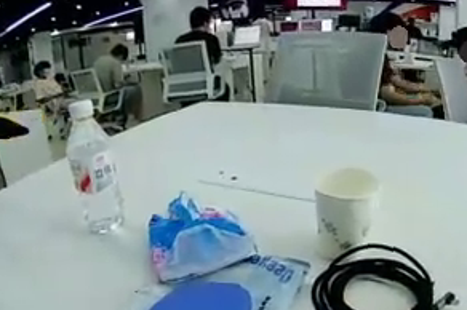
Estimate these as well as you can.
### So in this shot, is the cup right or left of the blue plastic bag at 199,240?
1: right
2: left
1

### vertically in the picture, does the blue plastic bag at 199,240 go down or up to reach the cup?
1: down
2: up
2

### In terms of width, is the cup larger than 40 millimetres?
1: Yes
2: No
1

